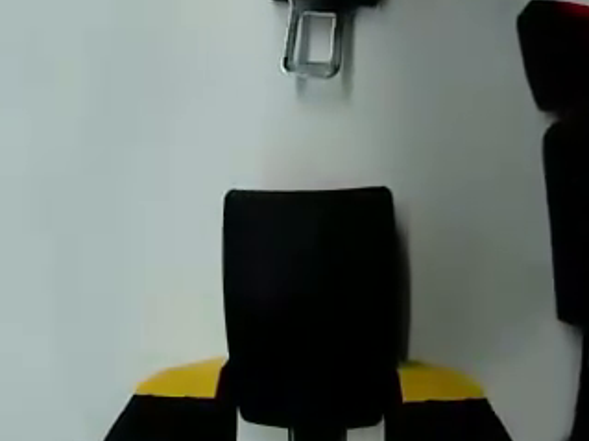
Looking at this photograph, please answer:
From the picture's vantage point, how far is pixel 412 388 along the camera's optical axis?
0.09 m

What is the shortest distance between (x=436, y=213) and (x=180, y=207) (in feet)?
0.32

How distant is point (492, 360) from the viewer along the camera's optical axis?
0.428 feet

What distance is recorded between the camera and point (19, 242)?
156 millimetres

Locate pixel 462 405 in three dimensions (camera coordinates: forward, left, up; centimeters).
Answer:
(7.7, -3.7, -4.3)

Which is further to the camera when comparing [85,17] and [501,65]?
[85,17]

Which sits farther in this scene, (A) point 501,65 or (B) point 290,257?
(A) point 501,65

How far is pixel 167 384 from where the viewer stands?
0.296 feet

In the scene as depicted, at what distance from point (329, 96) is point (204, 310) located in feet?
0.32

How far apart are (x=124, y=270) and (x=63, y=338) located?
0.158ft

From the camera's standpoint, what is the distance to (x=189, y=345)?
14.3 cm

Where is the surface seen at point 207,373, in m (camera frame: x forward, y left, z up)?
(0.098, 0.023, -0.042)

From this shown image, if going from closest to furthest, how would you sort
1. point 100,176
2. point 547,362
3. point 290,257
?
point 290,257, point 547,362, point 100,176

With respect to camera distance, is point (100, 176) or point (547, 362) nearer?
point (547, 362)

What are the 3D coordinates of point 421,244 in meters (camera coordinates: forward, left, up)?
(0.139, -0.047, -0.010)

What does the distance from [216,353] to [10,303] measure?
11.1 centimetres

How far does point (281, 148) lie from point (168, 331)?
8.4cm

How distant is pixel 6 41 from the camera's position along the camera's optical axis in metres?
0.17

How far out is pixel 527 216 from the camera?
0.442 ft

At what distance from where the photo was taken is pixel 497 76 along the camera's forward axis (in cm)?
14.2

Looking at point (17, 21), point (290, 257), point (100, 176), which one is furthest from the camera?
point (17, 21)

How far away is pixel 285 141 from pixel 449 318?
0.09 metres

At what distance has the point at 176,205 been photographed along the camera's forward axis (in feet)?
0.49
